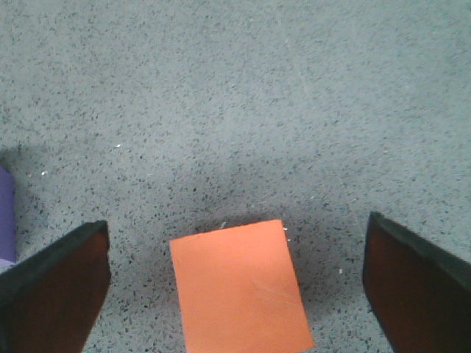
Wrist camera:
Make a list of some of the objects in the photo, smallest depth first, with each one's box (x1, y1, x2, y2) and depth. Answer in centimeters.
- orange block: [171, 220, 314, 353]; 17.4 cm
- purple block: [0, 167, 16, 267]; 22.1 cm

